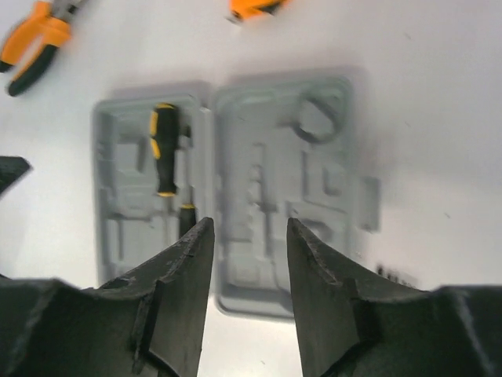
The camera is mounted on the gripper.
Input: Tell the distance of the fingers tips to the tool case at pixel column 271, row 161. Measure in m. Format: JSON
Output: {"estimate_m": 0.126}
Input: Depth reading at the pliers at pixel column 49, row 20 in m? Format: JSON
Output: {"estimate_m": 0.319}
Input: Relative to my fingertips, how far to the side is the pliers at pixel column 49, row 20 in m? Format: JSON Positive means right.
Output: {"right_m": -0.211}
